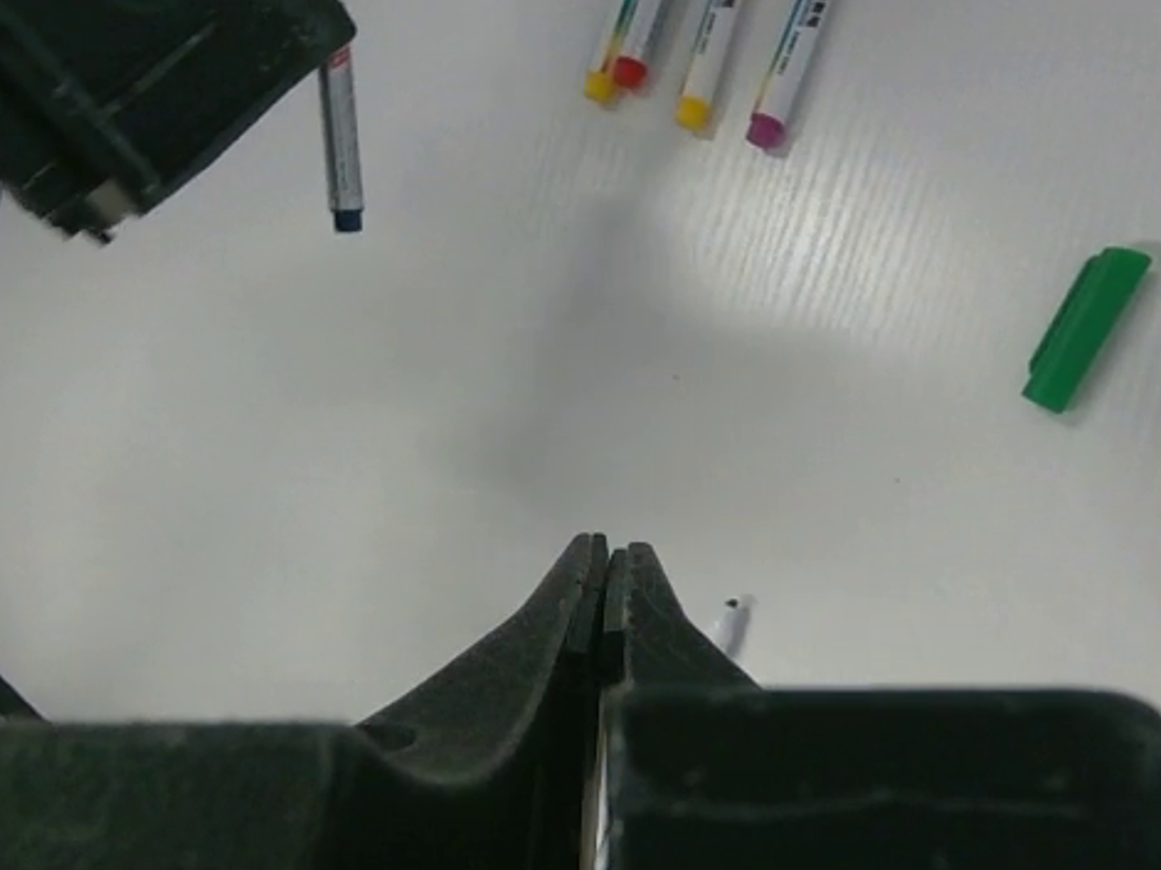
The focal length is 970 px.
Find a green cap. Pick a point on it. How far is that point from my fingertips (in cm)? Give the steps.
Where the fingertips would meet: pixel (632, 548), depth ~ 14.9 cm
Green cap: pixel (1108, 284), depth ~ 22.9 cm
Forward = object depth - fingertip depth = 22.9 - 14.9 = 8.0 cm
Right of the fingertips ~ 11.1 cm
Down from the fingertips ~ -5.3 cm
Distance = sqrt(forward**2 + right**2 + down**2) = sqrt(8.0**2 + 11.1**2 + (-5.3)**2) = 14.7 cm
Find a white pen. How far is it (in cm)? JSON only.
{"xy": [812, 13], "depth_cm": 28.8}
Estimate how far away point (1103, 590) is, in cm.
22.7
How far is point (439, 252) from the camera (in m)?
0.376
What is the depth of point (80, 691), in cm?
48.2
